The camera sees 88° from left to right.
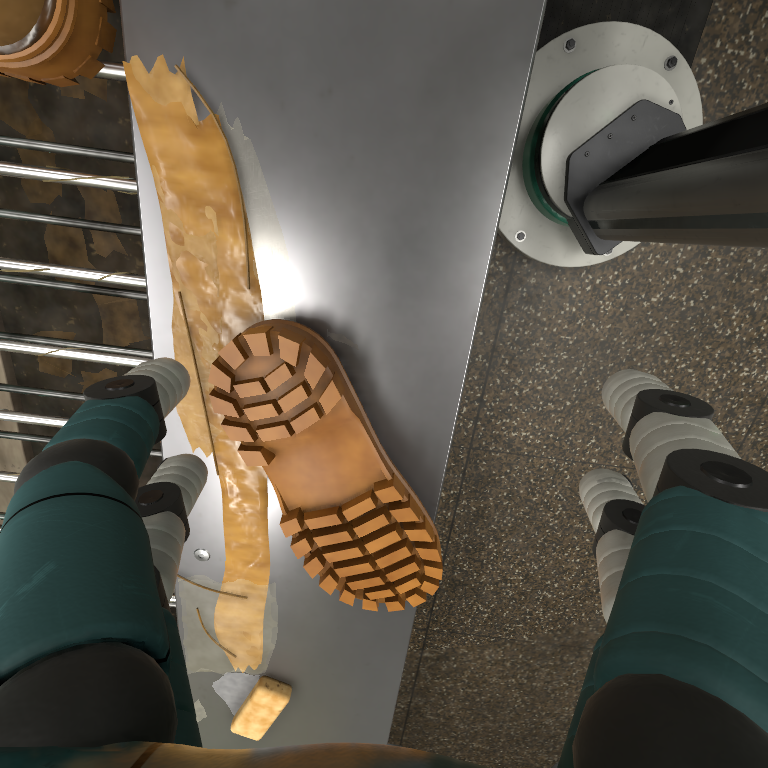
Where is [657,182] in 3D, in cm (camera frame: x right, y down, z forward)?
(41.5, -30.5, 60.0)

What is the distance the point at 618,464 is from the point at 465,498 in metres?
0.481

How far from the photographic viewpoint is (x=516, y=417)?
117.6 cm

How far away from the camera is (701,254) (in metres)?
0.998

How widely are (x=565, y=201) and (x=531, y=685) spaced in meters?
1.801

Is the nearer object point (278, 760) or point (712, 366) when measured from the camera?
point (278, 760)

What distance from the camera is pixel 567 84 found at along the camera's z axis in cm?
84.0

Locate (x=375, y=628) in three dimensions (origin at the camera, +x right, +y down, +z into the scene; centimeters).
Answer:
(-0.9, 27.1, 43.9)

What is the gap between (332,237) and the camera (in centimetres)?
29.2

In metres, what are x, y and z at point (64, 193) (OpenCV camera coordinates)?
(-0.490, -0.292, 0.607)

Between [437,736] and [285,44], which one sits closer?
[285,44]

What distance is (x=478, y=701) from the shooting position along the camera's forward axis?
1.655 metres

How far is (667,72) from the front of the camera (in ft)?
2.717

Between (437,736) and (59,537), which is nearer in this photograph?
(59,537)

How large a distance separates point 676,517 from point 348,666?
51.5 centimetres

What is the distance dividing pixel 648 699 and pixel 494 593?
63.71 inches

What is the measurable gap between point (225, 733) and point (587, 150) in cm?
113.9

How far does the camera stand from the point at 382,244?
0.292m

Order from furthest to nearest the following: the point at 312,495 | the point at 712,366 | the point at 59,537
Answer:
the point at 712,366 > the point at 312,495 > the point at 59,537

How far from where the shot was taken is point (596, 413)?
116.4cm

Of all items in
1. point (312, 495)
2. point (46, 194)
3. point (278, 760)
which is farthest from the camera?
point (46, 194)

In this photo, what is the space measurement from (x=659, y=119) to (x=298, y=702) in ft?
3.748

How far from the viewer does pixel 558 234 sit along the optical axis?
3.109 ft
